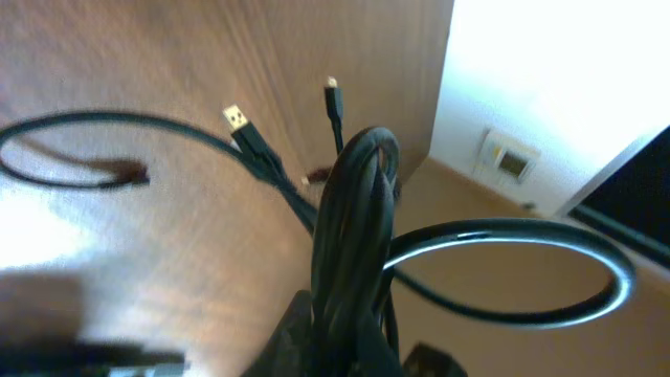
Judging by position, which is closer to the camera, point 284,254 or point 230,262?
point 230,262

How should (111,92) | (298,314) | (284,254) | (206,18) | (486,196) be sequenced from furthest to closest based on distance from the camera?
(486,196) > (284,254) > (206,18) > (111,92) > (298,314)

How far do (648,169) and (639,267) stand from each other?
31.8 centimetres

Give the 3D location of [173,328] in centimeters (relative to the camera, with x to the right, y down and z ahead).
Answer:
(-22.7, 19.4, 47.1)

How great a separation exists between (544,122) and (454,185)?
0.36 m

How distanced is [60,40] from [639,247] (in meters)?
1.11

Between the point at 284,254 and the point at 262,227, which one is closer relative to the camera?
the point at 262,227

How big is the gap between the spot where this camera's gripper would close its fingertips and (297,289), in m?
0.72

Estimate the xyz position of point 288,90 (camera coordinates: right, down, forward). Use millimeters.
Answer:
(-54, -113, 389)

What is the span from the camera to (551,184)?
31.81 inches

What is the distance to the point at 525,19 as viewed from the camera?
1.805ft

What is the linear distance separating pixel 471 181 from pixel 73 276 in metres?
0.95

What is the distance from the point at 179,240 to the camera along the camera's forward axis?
38.3cm

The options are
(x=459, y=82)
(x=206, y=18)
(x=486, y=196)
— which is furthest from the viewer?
(x=486, y=196)

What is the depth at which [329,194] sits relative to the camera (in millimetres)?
88

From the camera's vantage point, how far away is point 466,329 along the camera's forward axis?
839 mm

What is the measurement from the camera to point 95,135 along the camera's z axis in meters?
0.25

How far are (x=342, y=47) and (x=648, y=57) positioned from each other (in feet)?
1.45

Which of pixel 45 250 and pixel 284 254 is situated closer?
pixel 45 250

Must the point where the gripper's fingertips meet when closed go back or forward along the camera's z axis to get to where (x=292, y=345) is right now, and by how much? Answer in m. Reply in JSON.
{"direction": "back", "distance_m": 0.031}

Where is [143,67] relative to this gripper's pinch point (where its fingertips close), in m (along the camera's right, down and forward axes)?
(-0.142, -0.124, 0.156)

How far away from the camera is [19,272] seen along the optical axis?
0.859 ft

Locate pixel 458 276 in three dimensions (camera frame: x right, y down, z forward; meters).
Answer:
(0.321, 0.231, 0.892)

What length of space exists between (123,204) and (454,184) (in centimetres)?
89.5

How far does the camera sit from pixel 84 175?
0.852ft

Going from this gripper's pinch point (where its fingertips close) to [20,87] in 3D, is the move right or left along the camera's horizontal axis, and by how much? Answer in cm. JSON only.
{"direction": "left", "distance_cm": 18.8}

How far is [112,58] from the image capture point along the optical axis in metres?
0.23
